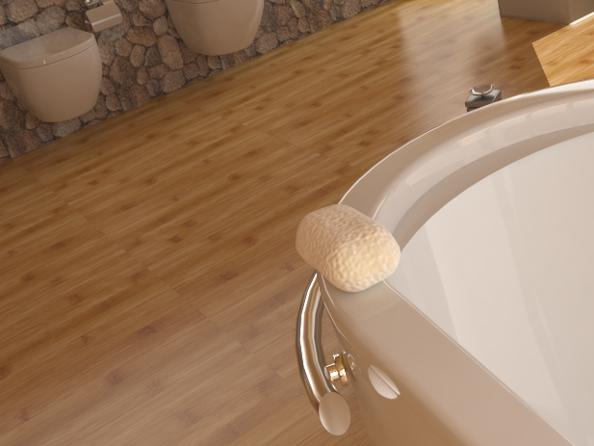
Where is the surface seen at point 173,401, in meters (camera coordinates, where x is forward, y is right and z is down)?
(2.17, -0.30, 0.44)

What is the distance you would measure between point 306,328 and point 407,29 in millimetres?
3500

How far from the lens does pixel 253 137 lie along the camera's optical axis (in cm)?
364

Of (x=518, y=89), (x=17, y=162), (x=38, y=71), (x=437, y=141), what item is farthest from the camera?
(x=17, y=162)

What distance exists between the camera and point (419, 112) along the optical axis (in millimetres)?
3429

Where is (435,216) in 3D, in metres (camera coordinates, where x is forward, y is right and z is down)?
(1.42, 0.23, -0.01)

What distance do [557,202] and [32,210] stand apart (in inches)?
99.7

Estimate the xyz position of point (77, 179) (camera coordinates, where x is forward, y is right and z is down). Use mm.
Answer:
(3718, -942, -189)

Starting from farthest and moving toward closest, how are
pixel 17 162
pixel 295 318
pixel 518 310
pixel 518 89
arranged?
pixel 17 162 > pixel 518 89 > pixel 295 318 > pixel 518 310

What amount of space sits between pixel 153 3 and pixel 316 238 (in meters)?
3.49

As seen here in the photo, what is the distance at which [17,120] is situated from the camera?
4133 millimetres

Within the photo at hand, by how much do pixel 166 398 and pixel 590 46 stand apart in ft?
8.03

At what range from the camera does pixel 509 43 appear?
3892mm

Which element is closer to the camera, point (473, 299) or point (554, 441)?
point (554, 441)

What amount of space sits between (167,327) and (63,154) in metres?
1.85

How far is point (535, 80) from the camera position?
3.42 m

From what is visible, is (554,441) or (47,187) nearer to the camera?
(554,441)

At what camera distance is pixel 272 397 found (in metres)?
2.08

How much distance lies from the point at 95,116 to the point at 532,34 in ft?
7.18

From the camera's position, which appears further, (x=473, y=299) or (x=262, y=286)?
(x=262, y=286)

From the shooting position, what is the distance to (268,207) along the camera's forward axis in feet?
9.85

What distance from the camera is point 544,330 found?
1561mm

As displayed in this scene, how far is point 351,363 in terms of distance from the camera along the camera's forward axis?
3.64 feet
